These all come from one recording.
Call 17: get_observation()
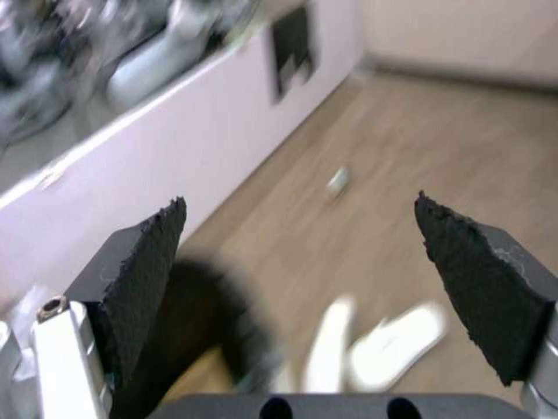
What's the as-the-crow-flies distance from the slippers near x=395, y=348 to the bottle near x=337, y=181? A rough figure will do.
Approximately 51 cm

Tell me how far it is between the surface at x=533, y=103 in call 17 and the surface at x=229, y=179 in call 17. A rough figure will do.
Approximately 135 cm

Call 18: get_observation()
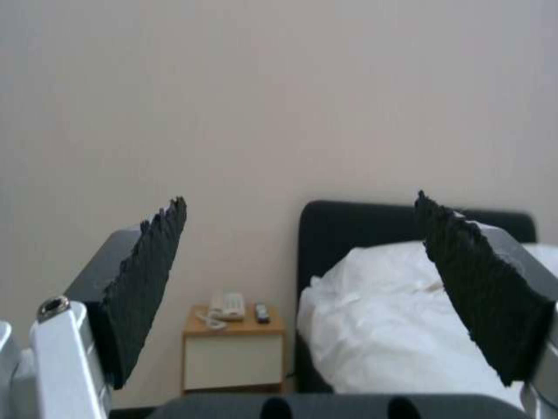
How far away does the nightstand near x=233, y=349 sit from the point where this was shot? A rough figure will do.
Approximately 108 cm

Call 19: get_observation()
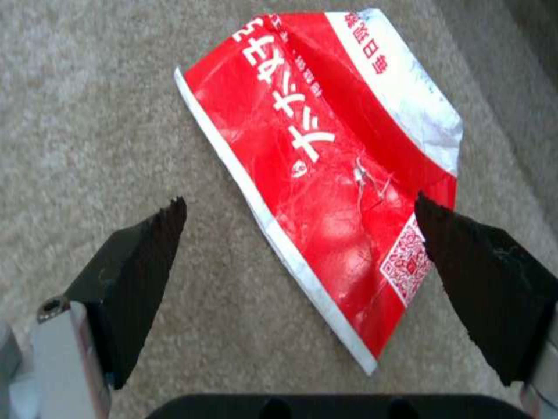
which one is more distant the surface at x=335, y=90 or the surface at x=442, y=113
The surface at x=335, y=90

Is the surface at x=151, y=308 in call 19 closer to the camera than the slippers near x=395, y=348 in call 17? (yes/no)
Yes

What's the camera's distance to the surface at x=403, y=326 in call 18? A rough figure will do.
Approximately 77 cm

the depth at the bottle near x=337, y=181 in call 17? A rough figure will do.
Approximately 107 cm

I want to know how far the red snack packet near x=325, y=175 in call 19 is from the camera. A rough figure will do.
Approximately 16 cm

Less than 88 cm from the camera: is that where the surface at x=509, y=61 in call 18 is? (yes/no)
No

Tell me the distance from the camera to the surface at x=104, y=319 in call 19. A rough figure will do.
Approximately 7 cm

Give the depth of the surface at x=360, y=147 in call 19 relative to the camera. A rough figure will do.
Approximately 16 cm

